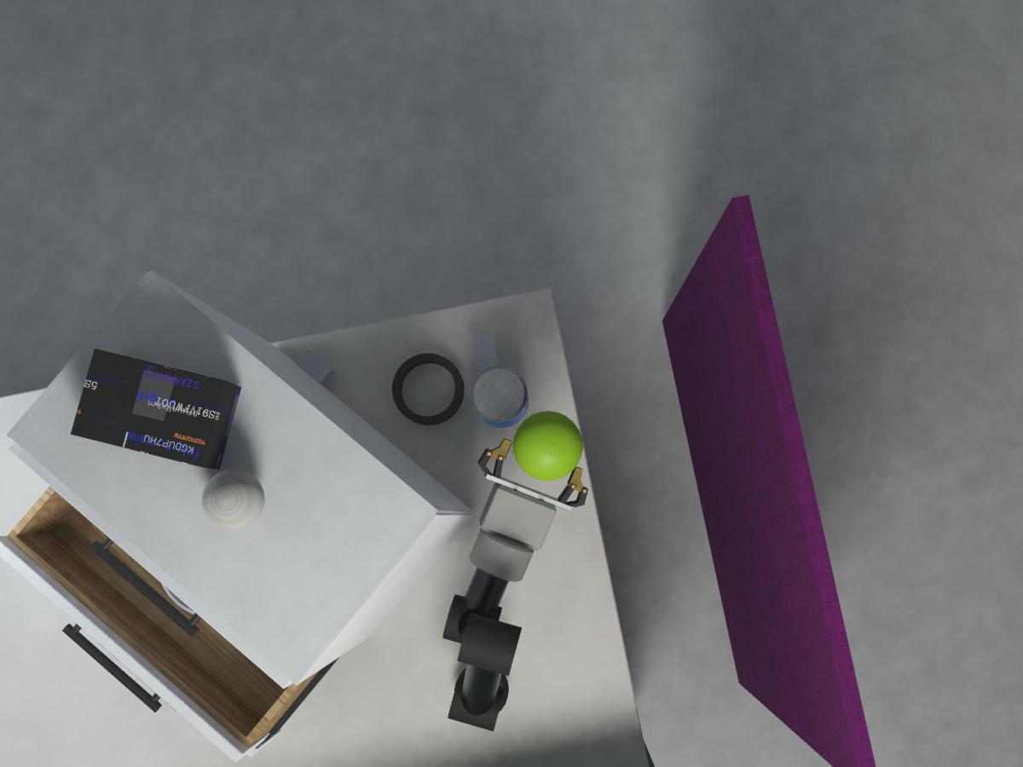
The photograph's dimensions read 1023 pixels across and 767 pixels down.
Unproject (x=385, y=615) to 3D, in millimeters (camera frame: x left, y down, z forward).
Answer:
(161, 298, 1638)

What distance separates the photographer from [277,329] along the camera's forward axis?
2458mm

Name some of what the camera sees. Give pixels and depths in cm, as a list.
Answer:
- ball [233, 499]: 114.5 cm
- can [499, 396]: 165.9 cm

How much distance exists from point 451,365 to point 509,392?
0.419ft

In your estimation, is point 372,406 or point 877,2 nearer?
point 372,406

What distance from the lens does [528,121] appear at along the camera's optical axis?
248.5 centimetres

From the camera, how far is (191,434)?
115.0cm

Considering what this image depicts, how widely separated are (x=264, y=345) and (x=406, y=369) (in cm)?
24.8

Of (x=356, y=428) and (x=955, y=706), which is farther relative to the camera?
(x=955, y=706)

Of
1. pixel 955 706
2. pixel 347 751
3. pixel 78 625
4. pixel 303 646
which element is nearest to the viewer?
pixel 303 646

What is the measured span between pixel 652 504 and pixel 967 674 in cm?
65.4

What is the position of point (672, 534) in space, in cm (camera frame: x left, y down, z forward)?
(-30.2, 28.4, 239.4)

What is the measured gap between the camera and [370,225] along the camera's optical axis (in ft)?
8.12

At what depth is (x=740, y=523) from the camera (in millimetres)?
1944

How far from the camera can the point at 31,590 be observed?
5.779 ft

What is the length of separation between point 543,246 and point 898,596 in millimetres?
935

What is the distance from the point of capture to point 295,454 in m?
1.20

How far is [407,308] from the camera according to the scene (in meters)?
2.45
